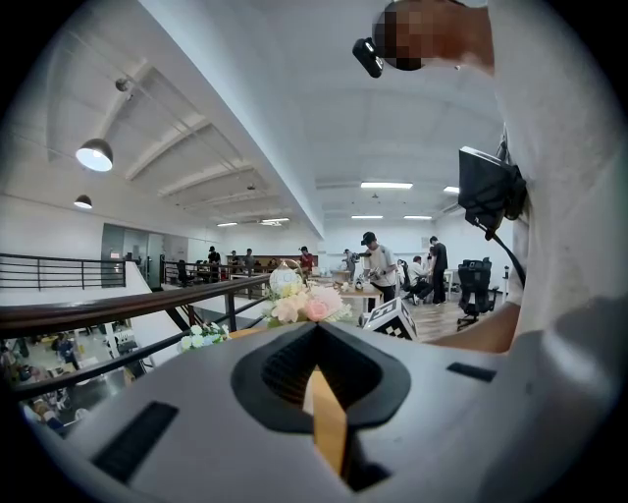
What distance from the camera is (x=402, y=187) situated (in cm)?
286.8

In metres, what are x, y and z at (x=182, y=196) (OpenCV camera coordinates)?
(-4.755, -1.964, 4.076)

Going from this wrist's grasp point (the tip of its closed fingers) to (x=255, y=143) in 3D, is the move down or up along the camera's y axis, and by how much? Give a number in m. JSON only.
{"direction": "up", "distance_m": 0.970}

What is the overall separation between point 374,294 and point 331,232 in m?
4.082

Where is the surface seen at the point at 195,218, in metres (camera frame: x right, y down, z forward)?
(-4.742, -1.322, 4.907)

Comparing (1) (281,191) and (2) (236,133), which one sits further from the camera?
(1) (281,191)

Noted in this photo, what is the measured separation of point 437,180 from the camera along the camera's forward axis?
334.5 cm

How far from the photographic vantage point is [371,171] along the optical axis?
11.429 ft

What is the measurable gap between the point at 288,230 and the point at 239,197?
6.795 ft

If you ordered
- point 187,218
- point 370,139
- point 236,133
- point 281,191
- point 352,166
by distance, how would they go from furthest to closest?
point 187,218
point 352,166
point 370,139
point 281,191
point 236,133

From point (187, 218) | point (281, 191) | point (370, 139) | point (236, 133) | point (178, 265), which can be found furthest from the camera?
point (187, 218)

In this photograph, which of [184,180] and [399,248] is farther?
[399,248]

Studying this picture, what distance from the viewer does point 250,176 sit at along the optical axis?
11.614 feet

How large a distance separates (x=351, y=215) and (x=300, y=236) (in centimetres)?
202.6

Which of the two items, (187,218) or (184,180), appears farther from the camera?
(187,218)

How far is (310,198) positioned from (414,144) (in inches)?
105.26

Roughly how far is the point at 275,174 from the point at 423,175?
13.243 feet

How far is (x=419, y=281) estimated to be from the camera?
3.135m

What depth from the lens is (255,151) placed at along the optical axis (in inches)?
44.94

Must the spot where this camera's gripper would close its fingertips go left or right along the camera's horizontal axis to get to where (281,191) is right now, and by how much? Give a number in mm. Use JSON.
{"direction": "left", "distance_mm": 478}

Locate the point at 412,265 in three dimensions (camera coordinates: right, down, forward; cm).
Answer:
(248.2, 35.7, 335.5)

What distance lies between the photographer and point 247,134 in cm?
92.2

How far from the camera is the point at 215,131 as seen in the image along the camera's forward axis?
209.0 cm

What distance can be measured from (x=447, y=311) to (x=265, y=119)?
4.425 metres

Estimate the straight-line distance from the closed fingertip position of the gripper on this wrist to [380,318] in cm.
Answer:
13.4

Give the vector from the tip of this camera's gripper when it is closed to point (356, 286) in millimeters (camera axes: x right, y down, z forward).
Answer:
(584, 438, 1910)

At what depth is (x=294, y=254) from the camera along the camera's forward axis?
5229 millimetres
